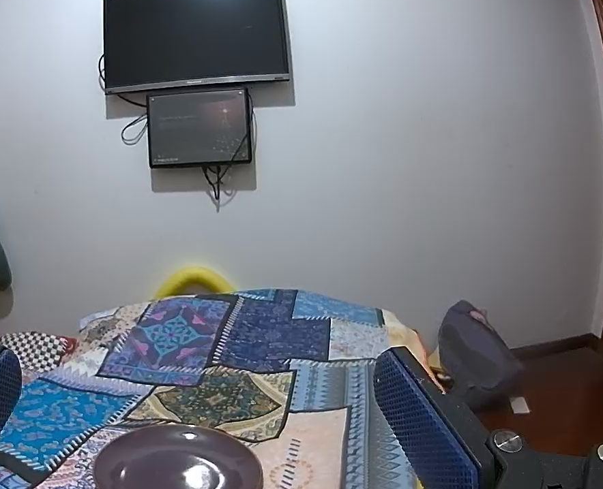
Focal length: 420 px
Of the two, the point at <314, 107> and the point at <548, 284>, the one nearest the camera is the point at <314, 107>.
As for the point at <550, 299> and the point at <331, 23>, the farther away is the point at <550, 299>.
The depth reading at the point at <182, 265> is 1.7 meters.
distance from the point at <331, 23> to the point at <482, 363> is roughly 1.5 meters
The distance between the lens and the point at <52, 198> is 1.6 meters.
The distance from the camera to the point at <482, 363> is 1.6 meters.
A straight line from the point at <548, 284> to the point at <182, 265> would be 1.8 meters long.
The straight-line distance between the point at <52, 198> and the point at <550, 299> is 2.4 meters.
